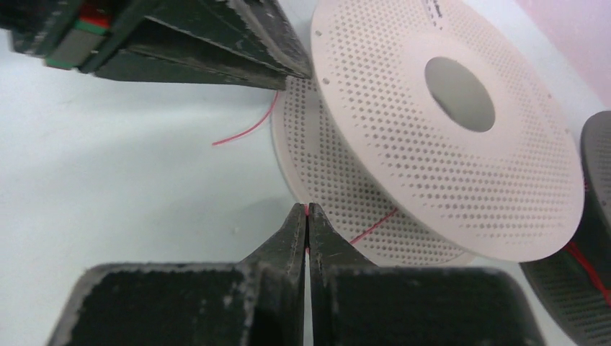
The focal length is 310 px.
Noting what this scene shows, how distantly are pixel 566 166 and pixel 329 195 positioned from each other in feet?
0.49

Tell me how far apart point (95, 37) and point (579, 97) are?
53.3 centimetres

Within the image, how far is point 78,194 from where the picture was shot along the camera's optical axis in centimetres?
14.6

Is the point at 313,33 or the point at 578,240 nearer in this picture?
the point at 313,33

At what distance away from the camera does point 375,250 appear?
194 millimetres

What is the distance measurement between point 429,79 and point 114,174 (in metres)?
0.19

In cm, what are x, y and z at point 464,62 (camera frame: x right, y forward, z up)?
(10.3, 20.2, 7.4)

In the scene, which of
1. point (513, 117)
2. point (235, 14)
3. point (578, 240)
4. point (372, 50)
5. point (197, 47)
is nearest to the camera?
point (235, 14)

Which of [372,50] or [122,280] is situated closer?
[122,280]

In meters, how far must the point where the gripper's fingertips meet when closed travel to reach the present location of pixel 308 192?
0.04

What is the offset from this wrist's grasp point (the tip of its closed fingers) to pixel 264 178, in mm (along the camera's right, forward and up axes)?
(-26, 37, 15)

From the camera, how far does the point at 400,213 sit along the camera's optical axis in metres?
0.21

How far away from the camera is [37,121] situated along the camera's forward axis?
0.15 metres

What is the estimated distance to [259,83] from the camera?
0.14 metres

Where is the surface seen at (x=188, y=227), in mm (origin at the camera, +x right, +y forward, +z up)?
(-61, 159, -27)

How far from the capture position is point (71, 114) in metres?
0.16

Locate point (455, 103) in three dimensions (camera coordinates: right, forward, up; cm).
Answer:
(10.2, 21.5, 4.9)

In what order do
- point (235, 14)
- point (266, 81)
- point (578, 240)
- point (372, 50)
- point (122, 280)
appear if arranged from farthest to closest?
1. point (578, 240)
2. point (372, 50)
3. point (266, 81)
4. point (235, 14)
5. point (122, 280)

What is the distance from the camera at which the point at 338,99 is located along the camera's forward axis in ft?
0.48

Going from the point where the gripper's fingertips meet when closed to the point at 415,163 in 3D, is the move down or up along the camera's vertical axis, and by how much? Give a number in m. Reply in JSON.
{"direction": "up", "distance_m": 0.022}

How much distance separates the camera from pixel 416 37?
19.1cm

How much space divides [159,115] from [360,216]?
0.14m

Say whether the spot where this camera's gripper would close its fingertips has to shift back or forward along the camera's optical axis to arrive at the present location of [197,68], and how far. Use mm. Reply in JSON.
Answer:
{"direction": "back", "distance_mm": 33}

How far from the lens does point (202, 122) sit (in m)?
0.19

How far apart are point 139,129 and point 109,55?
7.8 centimetres

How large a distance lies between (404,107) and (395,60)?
1.25 inches

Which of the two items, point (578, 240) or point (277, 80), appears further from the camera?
point (578, 240)
